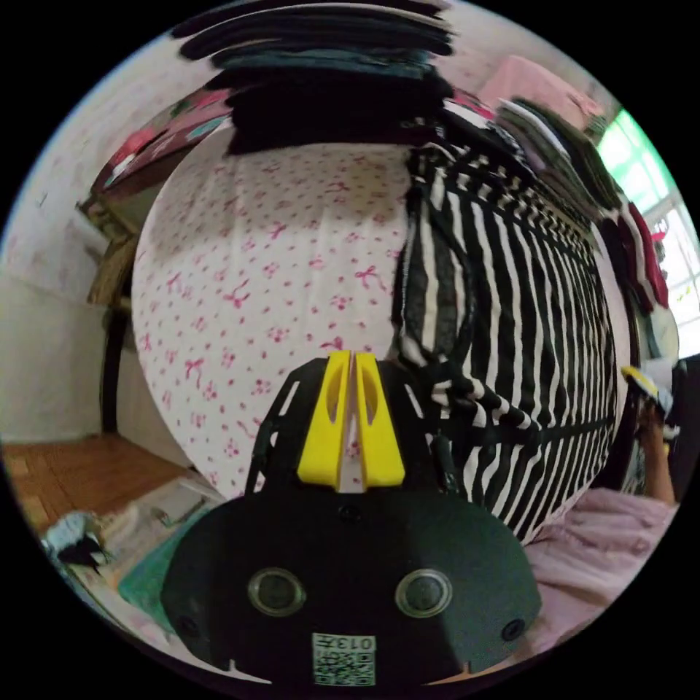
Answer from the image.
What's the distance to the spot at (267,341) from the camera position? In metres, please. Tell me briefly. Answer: Looking through the camera, the spot at (267,341) is about 0.192 metres away.
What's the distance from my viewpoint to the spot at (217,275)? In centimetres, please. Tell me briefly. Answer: From the viewpoint of this photo, the spot at (217,275) is 19.8 centimetres away.
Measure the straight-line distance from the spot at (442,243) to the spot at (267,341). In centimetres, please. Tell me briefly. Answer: Taking depth into account, the spot at (442,243) and the spot at (267,341) are 22.9 centimetres apart.
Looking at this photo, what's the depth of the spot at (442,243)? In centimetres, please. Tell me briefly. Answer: Relative to the camera, the spot at (442,243) sits at a depth of 21.5 centimetres.
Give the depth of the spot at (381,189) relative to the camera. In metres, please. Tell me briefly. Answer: The estimated depth of the spot at (381,189) from the camera is 0.228 metres.
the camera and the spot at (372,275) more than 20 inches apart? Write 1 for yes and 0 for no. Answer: 0
